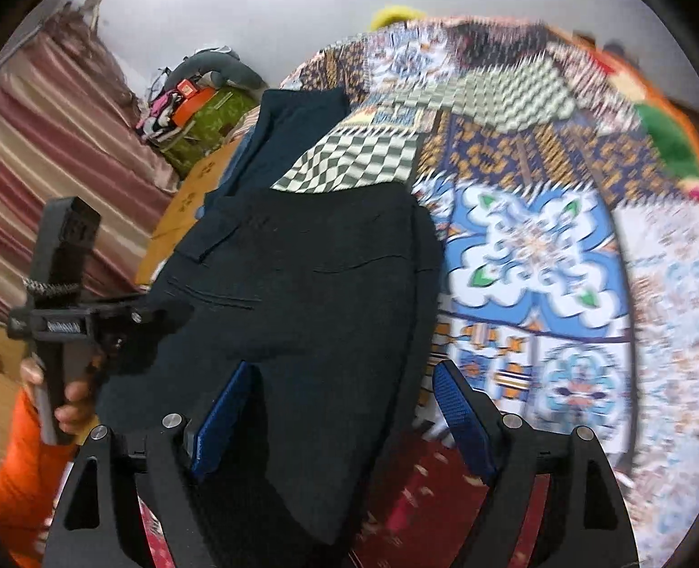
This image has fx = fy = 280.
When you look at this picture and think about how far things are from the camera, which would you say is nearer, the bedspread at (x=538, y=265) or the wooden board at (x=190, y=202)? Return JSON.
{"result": "bedspread"}

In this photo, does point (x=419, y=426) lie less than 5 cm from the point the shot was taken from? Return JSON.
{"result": false}

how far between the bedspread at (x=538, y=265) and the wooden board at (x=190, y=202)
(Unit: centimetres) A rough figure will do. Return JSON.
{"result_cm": 80}

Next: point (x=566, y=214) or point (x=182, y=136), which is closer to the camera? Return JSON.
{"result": "point (x=566, y=214)"}

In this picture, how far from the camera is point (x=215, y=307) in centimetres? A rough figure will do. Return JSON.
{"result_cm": 15}

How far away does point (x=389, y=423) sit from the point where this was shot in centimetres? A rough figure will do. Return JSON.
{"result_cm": 10}

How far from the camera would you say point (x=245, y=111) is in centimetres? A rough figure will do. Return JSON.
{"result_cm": 135}

